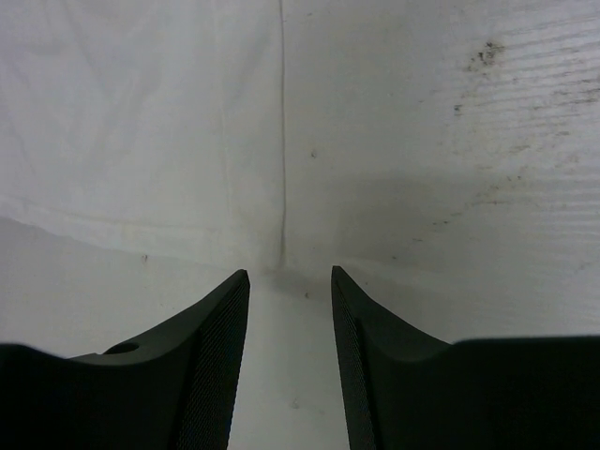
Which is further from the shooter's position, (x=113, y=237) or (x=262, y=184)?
(x=113, y=237)

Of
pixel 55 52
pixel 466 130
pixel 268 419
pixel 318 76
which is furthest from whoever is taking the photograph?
pixel 55 52

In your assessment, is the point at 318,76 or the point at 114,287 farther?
the point at 114,287

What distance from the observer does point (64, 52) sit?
220mm

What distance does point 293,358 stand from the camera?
181 mm

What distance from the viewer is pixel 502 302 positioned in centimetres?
13.1

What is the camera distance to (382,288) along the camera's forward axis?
0.500ft

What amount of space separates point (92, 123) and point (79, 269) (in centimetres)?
10.4

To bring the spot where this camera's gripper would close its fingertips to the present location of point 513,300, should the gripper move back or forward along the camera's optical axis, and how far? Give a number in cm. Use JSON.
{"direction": "back", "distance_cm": 2.0}

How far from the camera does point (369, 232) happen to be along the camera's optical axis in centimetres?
15.0

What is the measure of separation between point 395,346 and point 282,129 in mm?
113

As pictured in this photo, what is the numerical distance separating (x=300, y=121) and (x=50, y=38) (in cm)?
18.2

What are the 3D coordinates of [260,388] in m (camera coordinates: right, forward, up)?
(-0.022, 0.196, -0.085)

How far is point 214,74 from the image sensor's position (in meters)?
0.172

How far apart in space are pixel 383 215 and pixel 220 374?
0.280 feet

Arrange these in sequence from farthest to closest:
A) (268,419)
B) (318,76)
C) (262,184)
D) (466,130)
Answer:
(268,419) → (262,184) → (318,76) → (466,130)

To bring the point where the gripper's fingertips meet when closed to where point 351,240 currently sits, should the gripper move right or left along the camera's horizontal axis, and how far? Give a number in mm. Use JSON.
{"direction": "right", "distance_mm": 26}

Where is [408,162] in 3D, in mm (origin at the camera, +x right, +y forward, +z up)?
(40, 138, 25)

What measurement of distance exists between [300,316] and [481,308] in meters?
0.079

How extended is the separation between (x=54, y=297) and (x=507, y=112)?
1.043 ft

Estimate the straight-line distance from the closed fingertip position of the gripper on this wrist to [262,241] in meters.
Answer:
0.034

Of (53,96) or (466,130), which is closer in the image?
(466,130)

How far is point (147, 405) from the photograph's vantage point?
2.19 inches

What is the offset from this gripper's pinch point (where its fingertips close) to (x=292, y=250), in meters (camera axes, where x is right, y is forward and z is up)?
(0.001, 0.020, 0.009)

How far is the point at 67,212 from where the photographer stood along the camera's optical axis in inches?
9.85

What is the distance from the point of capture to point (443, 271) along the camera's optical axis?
0.456 feet

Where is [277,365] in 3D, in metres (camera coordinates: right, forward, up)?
(-0.012, 0.187, -0.069)
